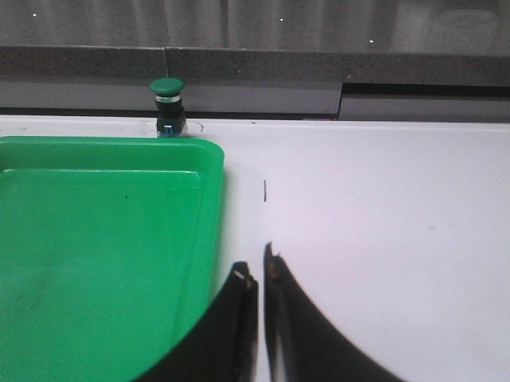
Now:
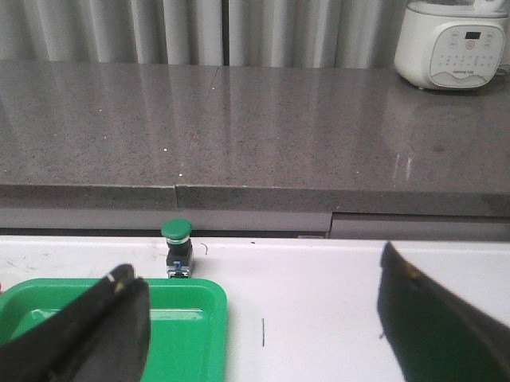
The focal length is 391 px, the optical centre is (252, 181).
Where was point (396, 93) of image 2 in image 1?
out of view
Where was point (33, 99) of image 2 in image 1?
out of view
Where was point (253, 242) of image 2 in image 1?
[253, 122]
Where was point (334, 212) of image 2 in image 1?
[344, 85]
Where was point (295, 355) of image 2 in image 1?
[300, 209]
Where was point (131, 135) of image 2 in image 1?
[118, 15]
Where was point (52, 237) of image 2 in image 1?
[31, 115]
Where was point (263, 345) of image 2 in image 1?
[265, 201]
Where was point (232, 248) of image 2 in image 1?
[230, 126]
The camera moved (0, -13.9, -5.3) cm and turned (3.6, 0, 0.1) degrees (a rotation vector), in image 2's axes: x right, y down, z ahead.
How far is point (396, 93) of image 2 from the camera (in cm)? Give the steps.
In image 1: out of view, so can't triangulate
Estimated depth ≈ 90.4 cm
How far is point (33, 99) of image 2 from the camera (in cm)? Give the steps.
In image 1: out of view, so can't triangulate
Estimated depth ≈ 81.7 cm
